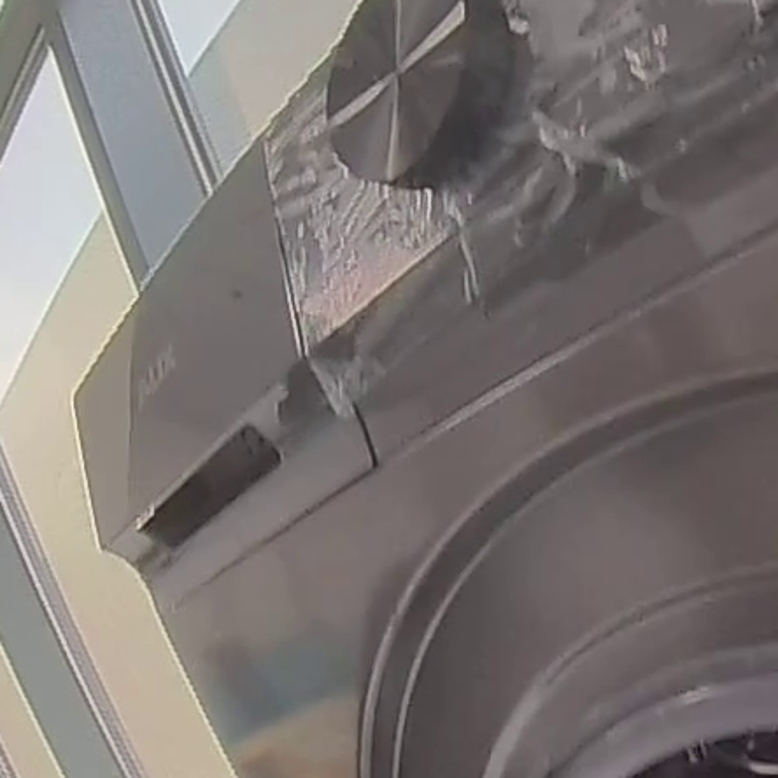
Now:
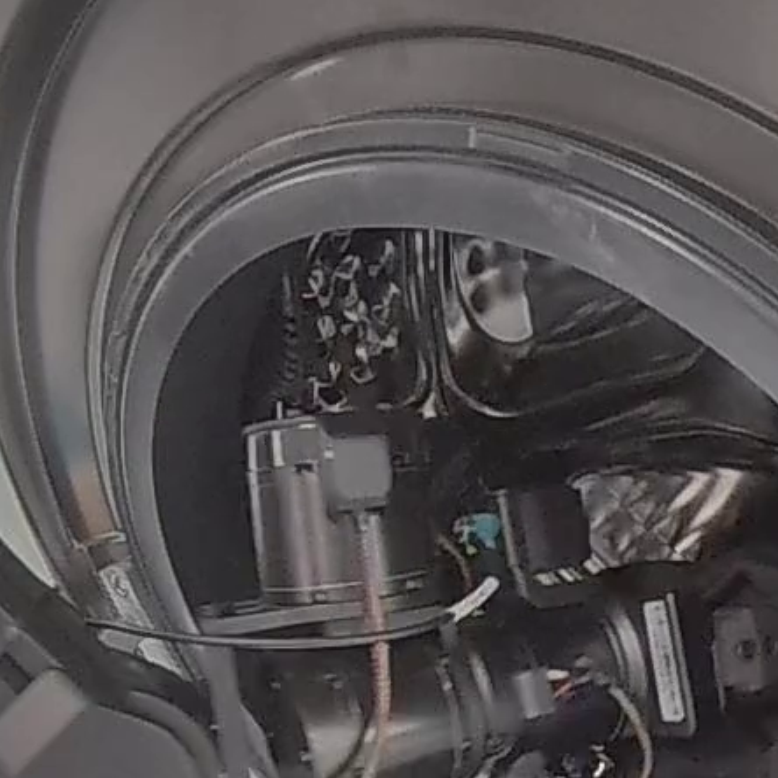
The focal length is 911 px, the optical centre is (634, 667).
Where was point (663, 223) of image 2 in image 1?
out of view
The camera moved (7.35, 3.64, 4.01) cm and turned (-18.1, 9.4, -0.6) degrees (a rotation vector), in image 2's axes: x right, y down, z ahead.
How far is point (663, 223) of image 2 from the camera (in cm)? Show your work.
Match in image 1: out of view, so can't triangulate
Depth ≈ 15.0 cm
